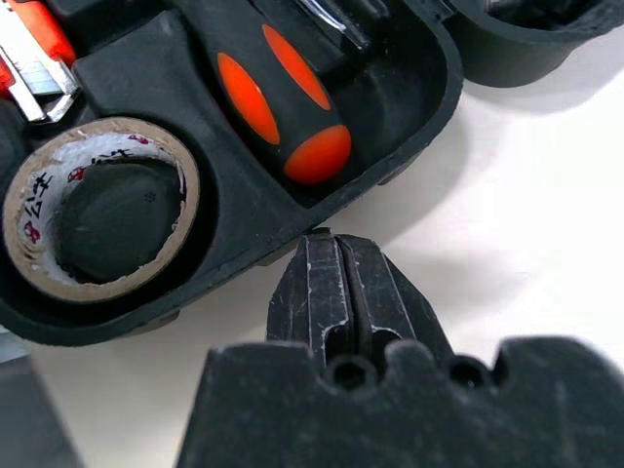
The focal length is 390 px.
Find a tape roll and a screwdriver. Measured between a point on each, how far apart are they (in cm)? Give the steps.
Tape roll: at (53, 171), depth ≈ 12.4 cm
Screwdriver: at (285, 106), depth ≈ 12.0 cm
Gap across the image ≈ 7.8 cm
Depth gap = 12.4 − 12.0 = 0.4 cm
Distance = √(gap across the image² + depth gap²) = √(7.8² + 0.4²) = 7.8 cm
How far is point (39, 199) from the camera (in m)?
0.122
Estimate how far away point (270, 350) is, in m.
0.060
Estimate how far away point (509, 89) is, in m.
0.145
